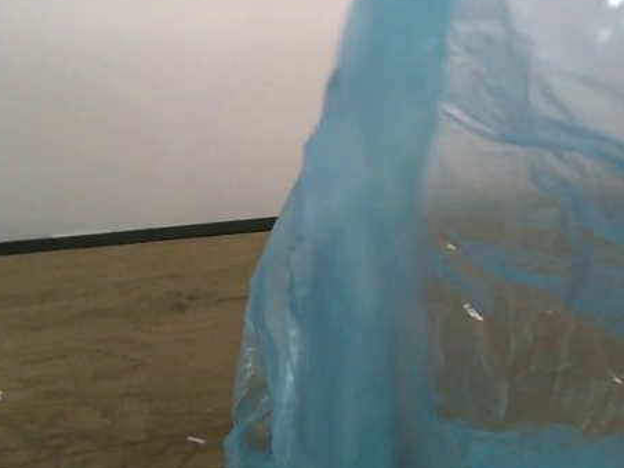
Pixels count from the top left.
| 3D dist the surface at (141, 272) to the surface at (13, 430) | 19.2 centimeters. |
| the surface at (68, 109) camera depth | 51.3 centimeters. |
| the surface at (13, 430) or the surface at (44, 224) farther away | The surface at (44, 224). |
